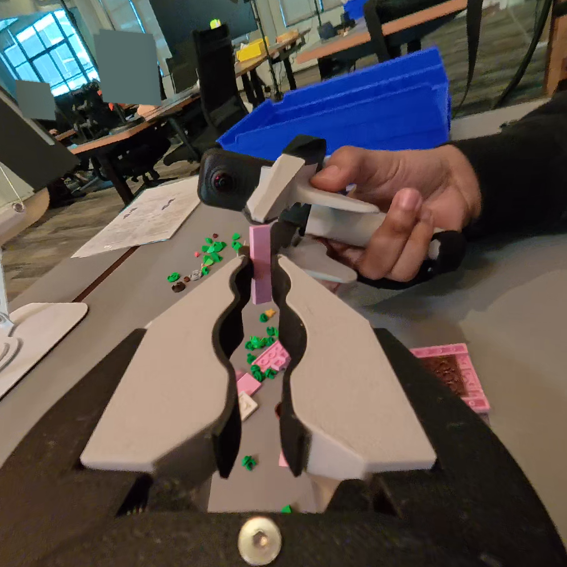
camera range to the point at <95, 443>: 2.5 in
real distance the grey desk at <560, 355> to the point at <280, 483>: 7.2 in
depth to the grey desk at <560, 355>: 8.7 in
front-most of the point at <280, 483>, the point at <299, 210>: the point at <280, 483>
the point at <439, 229> depth: 10.3 in
the point at <426, 77> or the point at <34, 556> farther away: the point at <426, 77>
lens-to-point at <220, 95> distance: 88.4 in
